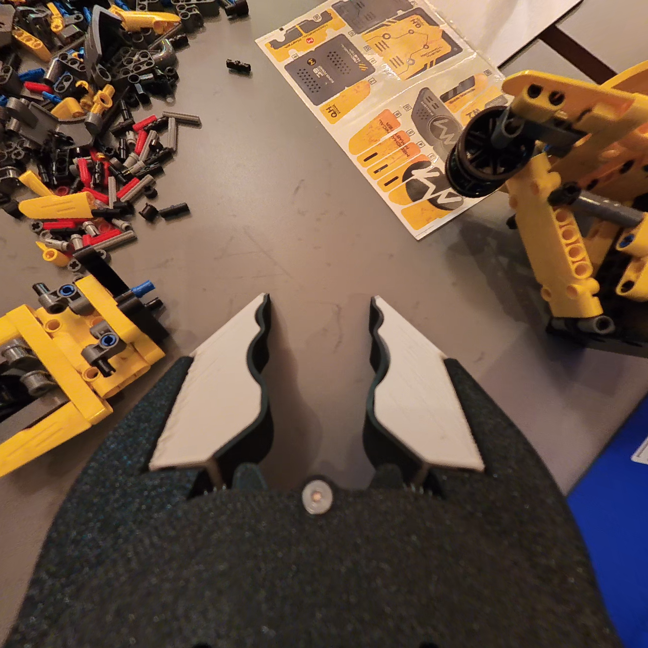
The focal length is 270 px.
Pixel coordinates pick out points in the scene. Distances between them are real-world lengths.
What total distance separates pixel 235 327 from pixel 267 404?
4.2 centimetres

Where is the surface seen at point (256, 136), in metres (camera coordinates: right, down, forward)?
(-0.044, -0.124, 0.179)

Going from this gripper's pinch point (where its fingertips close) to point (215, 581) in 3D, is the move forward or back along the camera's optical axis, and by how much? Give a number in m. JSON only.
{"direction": "back", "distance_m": 0.111}

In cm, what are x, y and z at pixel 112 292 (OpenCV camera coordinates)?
(-10.6, -1.6, 13.7)

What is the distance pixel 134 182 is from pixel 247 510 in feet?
0.64

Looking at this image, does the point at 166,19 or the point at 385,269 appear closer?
the point at 385,269

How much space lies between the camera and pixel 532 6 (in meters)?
0.21

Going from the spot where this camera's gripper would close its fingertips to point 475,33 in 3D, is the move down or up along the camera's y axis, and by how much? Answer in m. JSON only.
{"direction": "up", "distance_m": 0.199}

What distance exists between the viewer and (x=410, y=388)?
81 millimetres

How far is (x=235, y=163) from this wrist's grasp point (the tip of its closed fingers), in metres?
0.11

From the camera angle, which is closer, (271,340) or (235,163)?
(271,340)

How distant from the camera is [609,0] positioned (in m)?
0.21

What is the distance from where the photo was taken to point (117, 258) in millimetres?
158

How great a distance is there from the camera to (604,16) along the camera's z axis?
0.21m

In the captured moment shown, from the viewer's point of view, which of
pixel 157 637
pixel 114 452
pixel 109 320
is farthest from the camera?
pixel 109 320

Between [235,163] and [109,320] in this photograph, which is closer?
[109,320]

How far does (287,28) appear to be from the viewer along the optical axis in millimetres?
200

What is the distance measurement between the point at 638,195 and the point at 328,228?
149 mm

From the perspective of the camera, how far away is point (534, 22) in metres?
0.20

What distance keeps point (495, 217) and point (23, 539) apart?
299 millimetres

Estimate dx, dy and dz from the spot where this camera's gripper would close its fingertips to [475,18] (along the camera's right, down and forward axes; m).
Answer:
(0.112, -0.213, 0.050)

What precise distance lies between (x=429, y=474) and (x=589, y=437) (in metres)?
0.14

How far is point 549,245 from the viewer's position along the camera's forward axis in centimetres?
12.3

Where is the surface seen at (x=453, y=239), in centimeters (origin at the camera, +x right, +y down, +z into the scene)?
(7.9, -5.2, 16.6)

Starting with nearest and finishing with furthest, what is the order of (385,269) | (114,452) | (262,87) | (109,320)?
(114,452) < (109,320) < (385,269) < (262,87)

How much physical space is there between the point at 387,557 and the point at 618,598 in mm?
110

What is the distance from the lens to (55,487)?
0.13m
